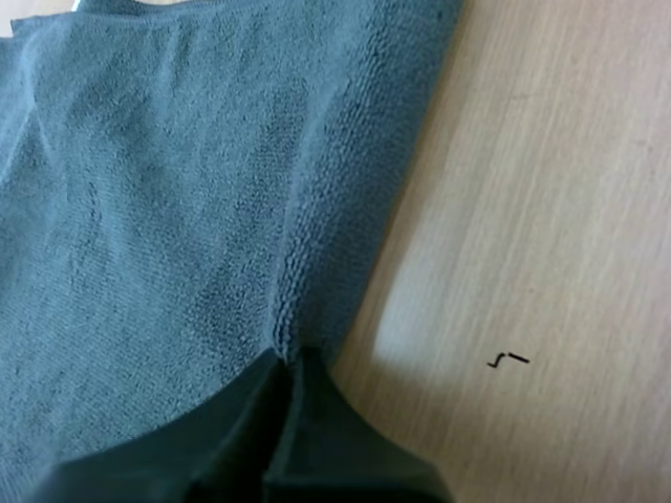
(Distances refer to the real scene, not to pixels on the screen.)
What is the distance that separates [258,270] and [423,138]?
68mm

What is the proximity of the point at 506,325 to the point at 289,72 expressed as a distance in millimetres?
113

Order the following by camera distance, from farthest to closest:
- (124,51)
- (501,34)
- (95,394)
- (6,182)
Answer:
(6,182) → (124,51) → (95,394) → (501,34)

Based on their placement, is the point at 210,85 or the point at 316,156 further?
the point at 210,85

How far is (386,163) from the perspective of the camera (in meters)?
0.119

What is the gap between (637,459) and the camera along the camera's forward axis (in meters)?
0.085

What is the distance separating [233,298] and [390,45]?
0.095 metres

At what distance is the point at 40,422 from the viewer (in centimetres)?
17.7

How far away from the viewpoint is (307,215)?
0.120 meters

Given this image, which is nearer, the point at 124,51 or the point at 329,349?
the point at 329,349

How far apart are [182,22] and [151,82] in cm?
3.1

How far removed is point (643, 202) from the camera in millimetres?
93

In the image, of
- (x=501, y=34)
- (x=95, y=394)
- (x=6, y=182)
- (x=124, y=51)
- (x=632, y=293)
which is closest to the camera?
(x=632, y=293)

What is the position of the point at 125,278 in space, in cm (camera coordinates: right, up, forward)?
(-8.9, -0.9, 16.8)

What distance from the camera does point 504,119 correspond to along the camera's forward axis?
11.2 cm

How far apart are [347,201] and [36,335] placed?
0.175 metres

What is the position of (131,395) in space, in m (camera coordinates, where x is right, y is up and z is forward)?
(-0.079, -0.054, 0.154)

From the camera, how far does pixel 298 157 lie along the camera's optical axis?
0.447 feet

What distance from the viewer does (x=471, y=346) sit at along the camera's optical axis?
0.345 feet

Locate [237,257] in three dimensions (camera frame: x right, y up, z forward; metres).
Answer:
(-0.035, -0.001, 0.143)

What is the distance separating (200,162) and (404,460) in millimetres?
139

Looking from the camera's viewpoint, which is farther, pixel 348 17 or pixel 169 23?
pixel 169 23

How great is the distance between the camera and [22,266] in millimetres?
210
